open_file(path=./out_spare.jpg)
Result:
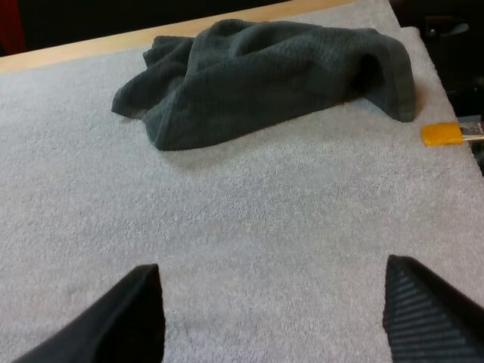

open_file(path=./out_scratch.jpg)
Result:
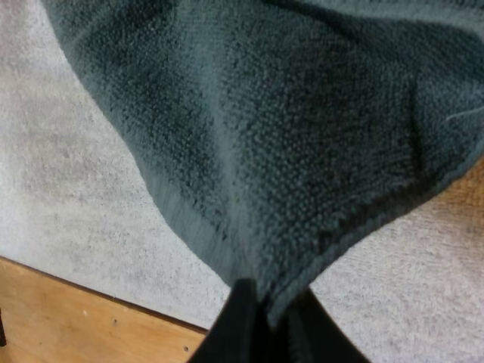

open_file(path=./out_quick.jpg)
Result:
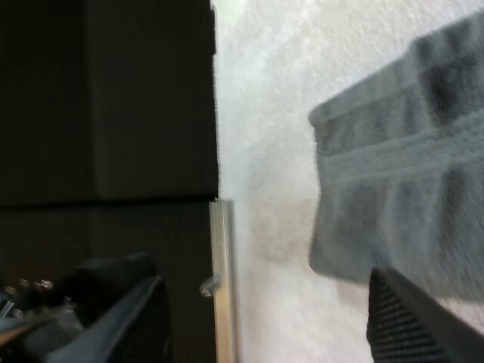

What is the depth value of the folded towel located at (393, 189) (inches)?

12.0 inches

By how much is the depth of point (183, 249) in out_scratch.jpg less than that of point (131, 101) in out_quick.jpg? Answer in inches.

35.8 inches

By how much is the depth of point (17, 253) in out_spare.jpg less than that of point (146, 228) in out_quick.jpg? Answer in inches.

29.5 inches

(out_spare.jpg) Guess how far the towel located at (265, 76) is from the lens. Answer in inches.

19.6 inches

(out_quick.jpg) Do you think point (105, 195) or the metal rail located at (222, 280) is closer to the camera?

the metal rail located at (222, 280)

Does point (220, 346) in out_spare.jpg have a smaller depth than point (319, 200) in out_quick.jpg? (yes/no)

yes

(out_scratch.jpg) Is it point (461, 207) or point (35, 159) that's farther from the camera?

point (35, 159)

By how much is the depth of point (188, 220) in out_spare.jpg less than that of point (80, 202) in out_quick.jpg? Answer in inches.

31.1 inches

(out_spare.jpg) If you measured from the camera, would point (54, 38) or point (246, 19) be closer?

point (246, 19)

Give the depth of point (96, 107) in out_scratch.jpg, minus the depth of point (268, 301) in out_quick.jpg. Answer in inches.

-9.4 inches

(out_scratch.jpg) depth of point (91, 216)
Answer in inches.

12.9 inches

